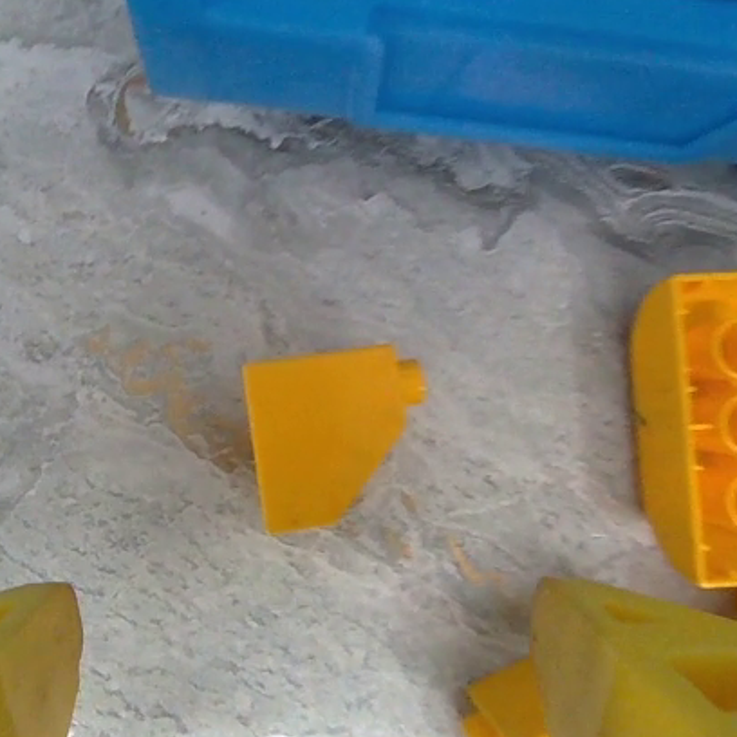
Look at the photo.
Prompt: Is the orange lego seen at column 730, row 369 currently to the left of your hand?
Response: no

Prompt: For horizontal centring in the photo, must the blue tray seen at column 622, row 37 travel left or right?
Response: left

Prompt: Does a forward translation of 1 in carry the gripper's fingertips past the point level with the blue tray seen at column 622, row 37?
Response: no

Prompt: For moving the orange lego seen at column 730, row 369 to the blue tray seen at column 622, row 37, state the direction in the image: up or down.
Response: up

